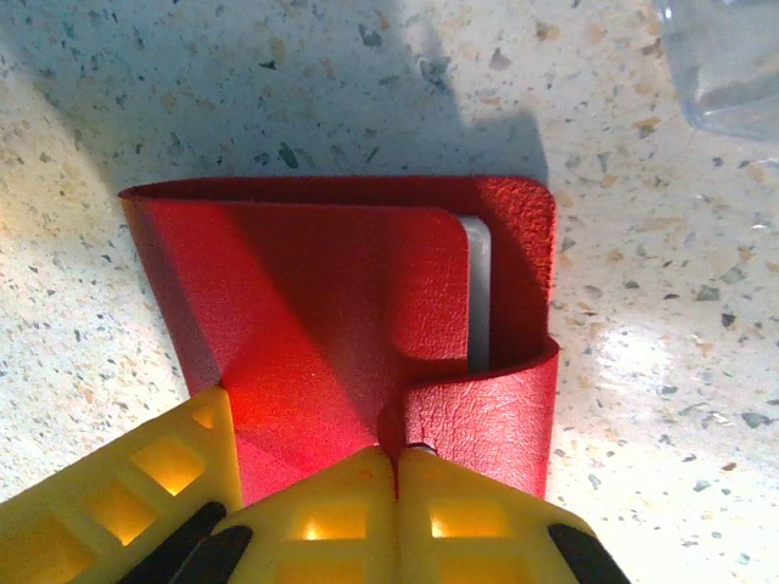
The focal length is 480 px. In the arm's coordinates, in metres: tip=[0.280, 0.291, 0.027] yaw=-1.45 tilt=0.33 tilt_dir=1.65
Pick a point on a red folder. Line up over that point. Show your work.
Red folder: at (280, 304)
Spot straight below the gripper: (424, 414)
Offset right in the image ≈ -0.027 m
Offset up in the image ≈ 0.030 m
Image right, in the arm's axes = (cos(yaw), sin(yaw)) = (cos(-1.45), sin(-1.45)) = (0.121, -0.993)
Image up, in the arm's axes = (-sin(yaw), cos(yaw)) = (0.993, 0.121)
Move = offset right × image right + offset up × image up = -0.027 × (0.121, -0.993) + 0.030 × (0.993, 0.121) = (0.027, 0.030) m
Goal = tip + move = (0.280, 0.291) + (0.027, 0.030) = (0.307, 0.321) m
Length of the move = √(0.027² + 0.030²) = 0.040 m
Lined up already (within 0.02 m)? 0.040 ≥ 0.02, so no
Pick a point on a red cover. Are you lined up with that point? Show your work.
Red cover: at (488, 422)
Spot straight below the gripper: (424, 414)
Offset right in the image ≈ 0.015 m
Offset up in the image ≈ 0.011 m
Image right, in the arm's axes = (cos(yaw), sin(yaw)) = (cos(-1.45), sin(-1.45)) = (0.121, -0.993)
Image up, in the arm's axes = (-sin(yaw), cos(yaw)) = (0.993, 0.121)
Move = offset right × image right + offset up × image up = 0.015 × (0.121, -0.993) + 0.011 × (0.993, 0.121) = (0.013, -0.014) m
Goal = tip + move = (0.280, 0.291) + (0.013, -0.014) = (0.293, 0.277) m
Length of the move = √(0.013² + (-0.014)²) = 0.019 m
Lined up (within 0.02 m)? 0.019 < 0.02, so yes
